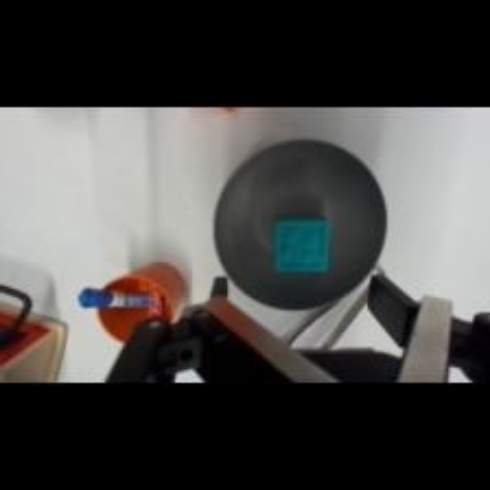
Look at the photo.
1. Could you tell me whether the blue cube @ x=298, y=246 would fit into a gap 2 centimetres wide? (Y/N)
N
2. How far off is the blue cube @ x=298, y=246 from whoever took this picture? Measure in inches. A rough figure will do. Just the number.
11
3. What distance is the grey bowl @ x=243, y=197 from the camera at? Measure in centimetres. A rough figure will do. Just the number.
30
